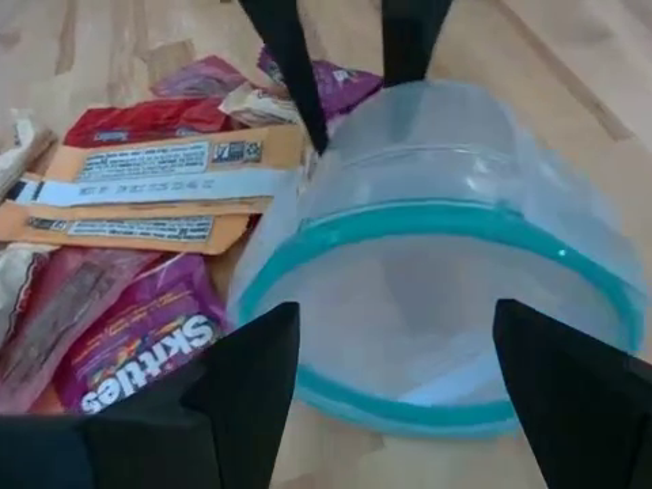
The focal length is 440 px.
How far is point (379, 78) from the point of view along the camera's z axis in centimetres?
25.9

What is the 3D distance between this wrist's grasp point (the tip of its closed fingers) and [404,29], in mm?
104

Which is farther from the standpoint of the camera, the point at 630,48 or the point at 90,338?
the point at 630,48

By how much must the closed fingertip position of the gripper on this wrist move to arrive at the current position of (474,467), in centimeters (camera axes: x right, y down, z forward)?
(3.6, 6.2, 4.6)

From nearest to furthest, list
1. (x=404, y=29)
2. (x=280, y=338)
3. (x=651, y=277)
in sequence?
1. (x=280, y=338)
2. (x=404, y=29)
3. (x=651, y=277)

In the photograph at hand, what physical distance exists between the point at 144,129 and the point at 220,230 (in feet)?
0.32

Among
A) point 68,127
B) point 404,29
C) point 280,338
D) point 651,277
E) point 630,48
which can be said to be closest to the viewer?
point 280,338

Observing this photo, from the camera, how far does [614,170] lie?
212 millimetres

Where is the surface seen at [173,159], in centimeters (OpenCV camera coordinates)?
(-8.2, -4.6, 24.4)

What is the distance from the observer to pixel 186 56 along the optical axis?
0.33m

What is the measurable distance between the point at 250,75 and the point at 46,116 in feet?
0.47

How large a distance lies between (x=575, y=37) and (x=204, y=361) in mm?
308

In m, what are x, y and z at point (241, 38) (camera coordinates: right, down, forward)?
(-0.062, -0.153, 0.331)

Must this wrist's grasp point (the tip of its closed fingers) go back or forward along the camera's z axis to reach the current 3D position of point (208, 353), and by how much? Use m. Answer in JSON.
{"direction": "back", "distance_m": 0.031}

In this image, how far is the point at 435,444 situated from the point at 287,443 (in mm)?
57

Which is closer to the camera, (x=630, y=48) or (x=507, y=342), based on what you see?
(x=507, y=342)

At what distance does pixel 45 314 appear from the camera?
21.2 centimetres

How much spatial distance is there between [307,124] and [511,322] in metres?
0.11

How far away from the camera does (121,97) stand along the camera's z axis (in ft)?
1.03

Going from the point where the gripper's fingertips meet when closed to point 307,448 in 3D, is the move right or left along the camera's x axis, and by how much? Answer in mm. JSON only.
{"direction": "left", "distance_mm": 25}

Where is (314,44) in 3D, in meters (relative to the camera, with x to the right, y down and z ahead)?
(-0.008, -0.142, 0.313)

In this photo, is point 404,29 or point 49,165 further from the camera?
point 49,165

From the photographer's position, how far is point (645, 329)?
16.8 centimetres

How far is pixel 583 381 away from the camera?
0.225 feet

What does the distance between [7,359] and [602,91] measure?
1.089ft

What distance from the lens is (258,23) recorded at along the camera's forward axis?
5.81 inches

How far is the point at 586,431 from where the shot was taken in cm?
6.8
